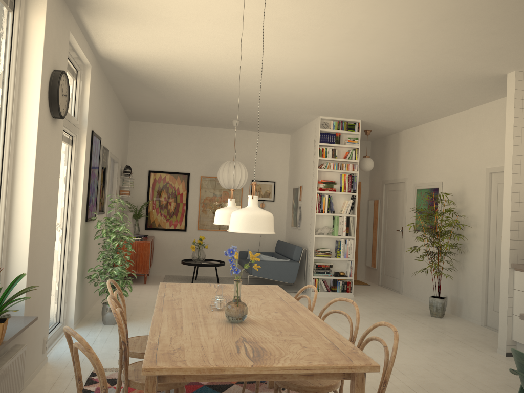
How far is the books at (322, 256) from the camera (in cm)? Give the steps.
Edge pixels: (314, 257), (331, 256)
True size ~ 28.6 cm
Size in pixels = sqrt((331 - 314)**2 + (257 - 256)**2) = 17 px
Focal length ~ 450 px
Depth = focal length * true size / size in pixels = 450 * 28.6 / 17 = 757.1 cm
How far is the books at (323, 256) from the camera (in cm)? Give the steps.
Edge pixels: (314, 256), (331, 256)
True size ~ 28.7 cm
Size in pixels = 331 - 314 = 17 px
Depth = focal length * true size / size in pixels = 450 * 28.7 / 17 = 759.7 cm
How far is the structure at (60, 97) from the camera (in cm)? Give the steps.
Edge pixels: (58, 69), (58, 118)
True size ~ 37.4 cm
Size in pixels = 118 - 69 = 49 px
Depth = focal length * true size / size in pixels = 450 * 37.4 / 49 = 343.5 cm
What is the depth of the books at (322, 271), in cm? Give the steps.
Edge pixels: (313, 271), (331, 271)
True size ~ 29.9 cm
Size in pixels = 331 - 313 = 18 px
Depth = focal length * true size / size in pixels = 450 * 29.9 / 18 = 747.5 cm
